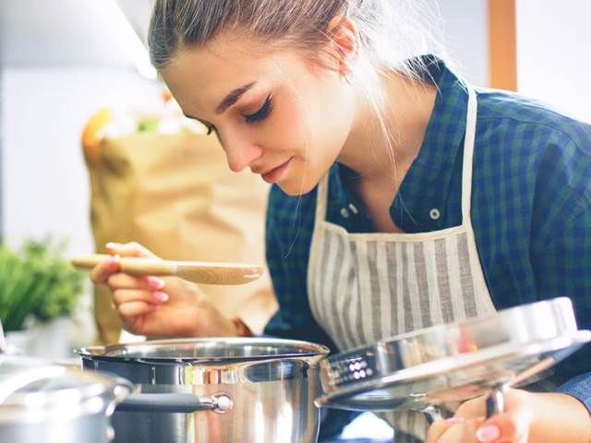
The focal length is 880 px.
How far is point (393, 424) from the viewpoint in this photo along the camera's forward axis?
1.17m

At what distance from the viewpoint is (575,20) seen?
3.83 ft

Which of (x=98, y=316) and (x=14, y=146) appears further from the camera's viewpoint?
(x=14, y=146)

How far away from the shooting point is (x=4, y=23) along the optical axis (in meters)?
4.87

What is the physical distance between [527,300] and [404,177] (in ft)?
0.80

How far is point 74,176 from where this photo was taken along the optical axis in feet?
22.5

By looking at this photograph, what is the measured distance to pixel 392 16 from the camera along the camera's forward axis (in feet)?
3.57

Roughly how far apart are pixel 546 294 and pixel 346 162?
0.35 m

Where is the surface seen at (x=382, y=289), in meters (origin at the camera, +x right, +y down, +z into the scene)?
(0.12, 0.09, 1.19)

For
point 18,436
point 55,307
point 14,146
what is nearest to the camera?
point 18,436

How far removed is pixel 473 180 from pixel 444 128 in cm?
8

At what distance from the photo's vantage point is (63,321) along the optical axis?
10.0ft

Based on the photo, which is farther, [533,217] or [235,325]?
[235,325]

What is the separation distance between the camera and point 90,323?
356cm

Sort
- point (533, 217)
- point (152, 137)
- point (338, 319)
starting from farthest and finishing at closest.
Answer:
1. point (152, 137)
2. point (338, 319)
3. point (533, 217)

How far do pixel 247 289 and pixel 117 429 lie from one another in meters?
1.00

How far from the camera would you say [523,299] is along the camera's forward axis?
1.03 metres

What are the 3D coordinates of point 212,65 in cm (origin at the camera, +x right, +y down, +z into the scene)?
(-9, -17, 96)

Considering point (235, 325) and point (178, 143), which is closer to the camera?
point (235, 325)

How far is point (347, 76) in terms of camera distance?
1.04m

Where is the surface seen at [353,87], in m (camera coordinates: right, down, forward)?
(0.07, -0.16, 1.07)

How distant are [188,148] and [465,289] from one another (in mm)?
963

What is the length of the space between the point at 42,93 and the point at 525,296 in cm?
630
